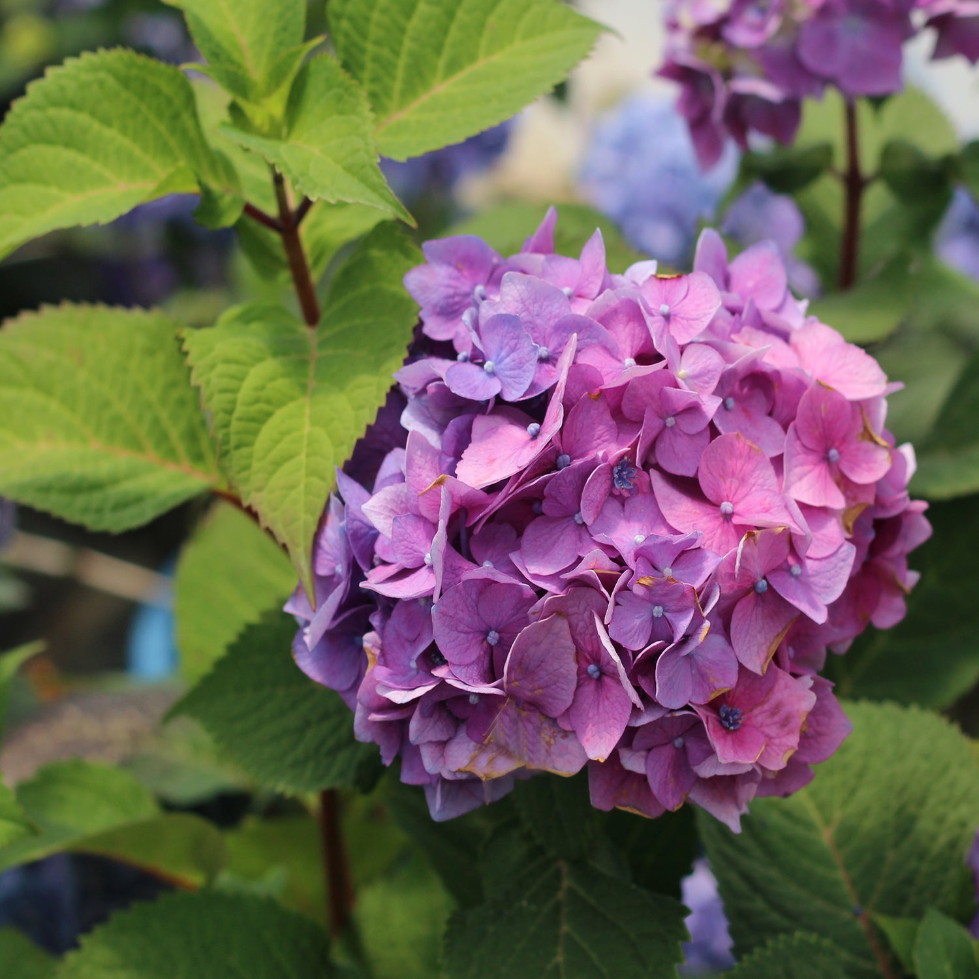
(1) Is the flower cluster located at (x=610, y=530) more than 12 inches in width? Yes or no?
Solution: No
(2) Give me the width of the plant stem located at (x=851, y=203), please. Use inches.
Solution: 0.2
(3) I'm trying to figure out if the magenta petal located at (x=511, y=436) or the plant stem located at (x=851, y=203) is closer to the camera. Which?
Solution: magenta petal
